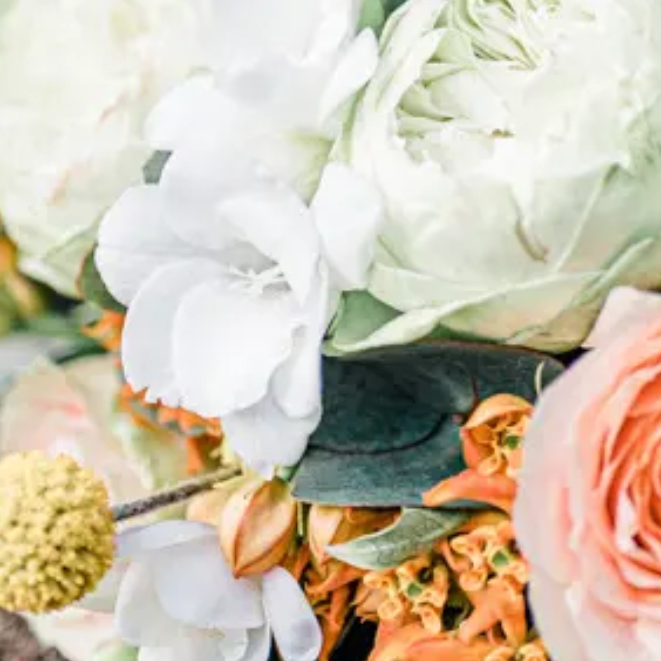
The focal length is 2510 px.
Q1. In this picture, how far from the camera is the green leaf seen at <406, 418> in centimetres?
A1. Around 46.6 cm.

Q2. Measure the point at <280, 319> to the green leaf seen at <406, 418>, straight line. [centimetres]
A2. Around 4.2 cm.

Q3. I'd like the distance from the camera to the point at <174, 568>. [centimetres]
A3. Around 44.7 cm.

Q4. What's the distance to the point at <638, 559> from the camera position in centimetres?
A4. Around 41.5 cm.

Q5. Depth estimate for the point at <280, 319>, please. [centimetres]
A5. Around 43.7 cm.

